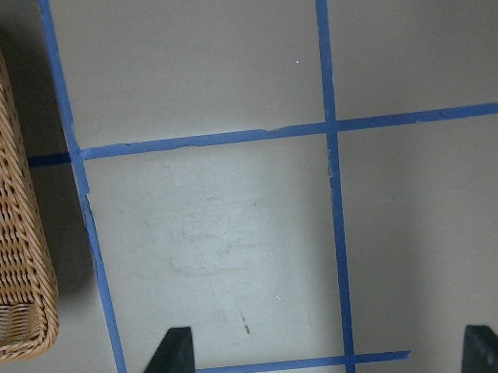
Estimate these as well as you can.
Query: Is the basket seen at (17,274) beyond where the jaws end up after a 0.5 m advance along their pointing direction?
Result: no
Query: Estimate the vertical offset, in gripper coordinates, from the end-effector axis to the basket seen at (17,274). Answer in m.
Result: down 0.060 m
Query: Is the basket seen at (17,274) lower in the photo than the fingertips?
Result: no
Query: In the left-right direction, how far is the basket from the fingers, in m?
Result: left 0.280 m
